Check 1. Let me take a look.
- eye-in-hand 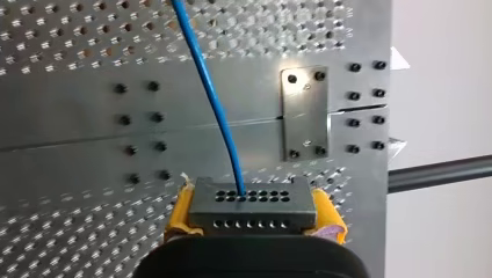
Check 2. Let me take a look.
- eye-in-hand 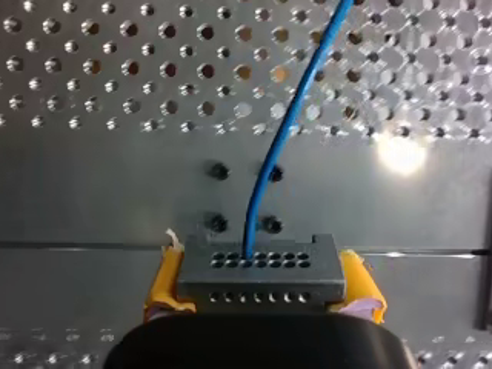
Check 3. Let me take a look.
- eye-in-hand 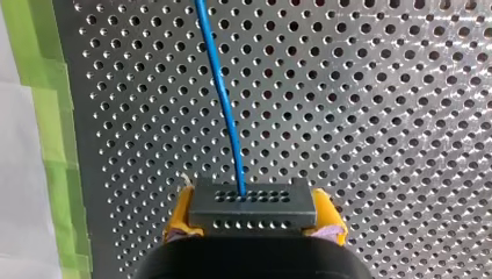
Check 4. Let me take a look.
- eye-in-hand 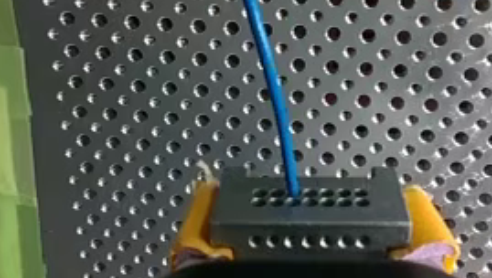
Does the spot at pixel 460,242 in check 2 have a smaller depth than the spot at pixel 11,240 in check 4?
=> yep
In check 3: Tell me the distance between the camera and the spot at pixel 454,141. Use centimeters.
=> 32.9 centimeters
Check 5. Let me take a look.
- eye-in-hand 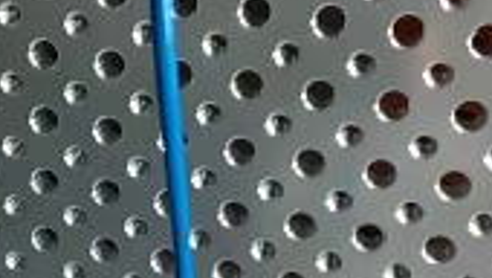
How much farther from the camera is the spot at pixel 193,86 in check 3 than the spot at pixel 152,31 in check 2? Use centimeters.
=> 8.2 centimeters
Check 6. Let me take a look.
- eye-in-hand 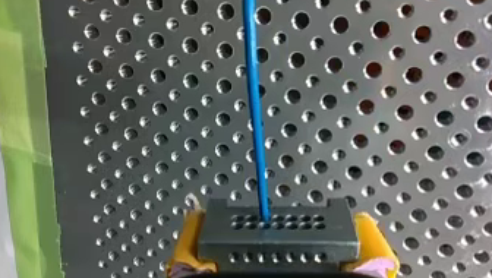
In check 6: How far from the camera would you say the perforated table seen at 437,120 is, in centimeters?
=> 22.9 centimeters
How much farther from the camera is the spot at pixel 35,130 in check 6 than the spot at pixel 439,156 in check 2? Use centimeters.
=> 4.1 centimeters
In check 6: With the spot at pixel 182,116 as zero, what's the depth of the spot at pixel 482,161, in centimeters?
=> -3.9 centimeters
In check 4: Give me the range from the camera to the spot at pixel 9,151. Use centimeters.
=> 39.0 centimeters
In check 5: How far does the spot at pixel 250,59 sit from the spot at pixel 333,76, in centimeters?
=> 2.3 centimeters
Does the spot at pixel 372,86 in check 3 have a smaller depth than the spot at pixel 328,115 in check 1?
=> yep
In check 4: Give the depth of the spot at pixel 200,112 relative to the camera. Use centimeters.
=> 35.1 centimeters
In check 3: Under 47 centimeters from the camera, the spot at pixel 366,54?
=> yep
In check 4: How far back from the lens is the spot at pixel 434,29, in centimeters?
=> 30.1 centimeters
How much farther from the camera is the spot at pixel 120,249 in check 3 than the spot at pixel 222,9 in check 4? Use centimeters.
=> 10.2 centimeters
